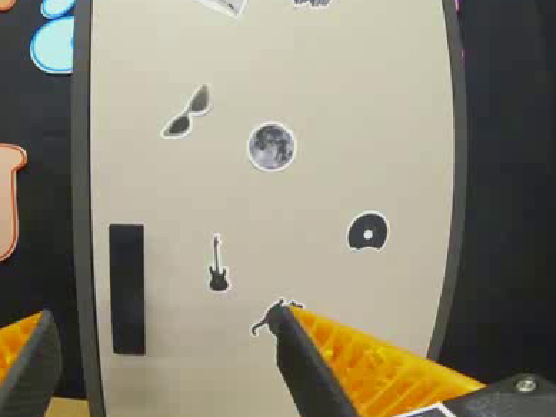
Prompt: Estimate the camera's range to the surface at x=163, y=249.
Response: approx. 401 millimeters

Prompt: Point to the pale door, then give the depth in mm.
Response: x=215, y=402, 444 millimeters

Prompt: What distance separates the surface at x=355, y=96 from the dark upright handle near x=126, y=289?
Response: approx. 283 millimeters

